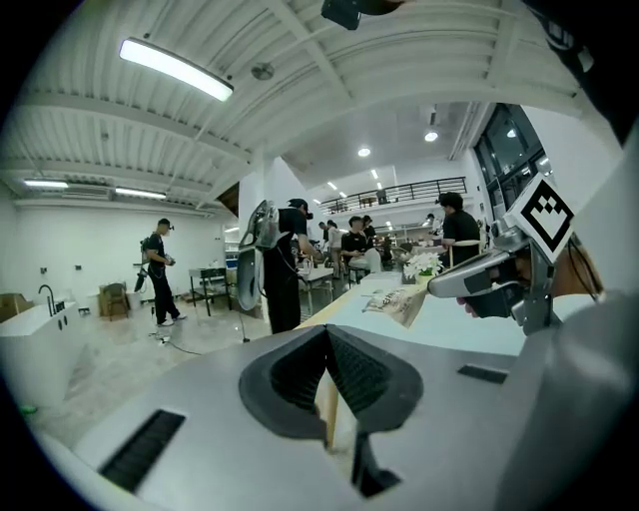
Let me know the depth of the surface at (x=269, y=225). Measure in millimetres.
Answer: 1029 mm.
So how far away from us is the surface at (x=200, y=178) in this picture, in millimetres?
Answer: 2622 mm.
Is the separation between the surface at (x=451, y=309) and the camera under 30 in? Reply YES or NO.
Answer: YES.
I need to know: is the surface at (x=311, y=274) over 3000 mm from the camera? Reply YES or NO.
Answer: NO.
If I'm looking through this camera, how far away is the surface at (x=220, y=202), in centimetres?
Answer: 358.4 cm.
